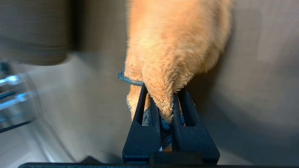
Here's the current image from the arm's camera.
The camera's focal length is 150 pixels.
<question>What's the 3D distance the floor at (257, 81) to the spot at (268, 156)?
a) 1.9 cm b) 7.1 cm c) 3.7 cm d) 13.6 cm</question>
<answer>b</answer>
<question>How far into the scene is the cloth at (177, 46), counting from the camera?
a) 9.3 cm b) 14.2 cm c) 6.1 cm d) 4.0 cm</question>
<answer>a</answer>
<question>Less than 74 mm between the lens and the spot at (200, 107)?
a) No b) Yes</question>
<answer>a</answer>
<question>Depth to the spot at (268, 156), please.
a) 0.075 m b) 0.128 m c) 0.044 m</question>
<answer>b</answer>
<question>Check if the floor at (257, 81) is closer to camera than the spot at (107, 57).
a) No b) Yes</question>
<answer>b</answer>
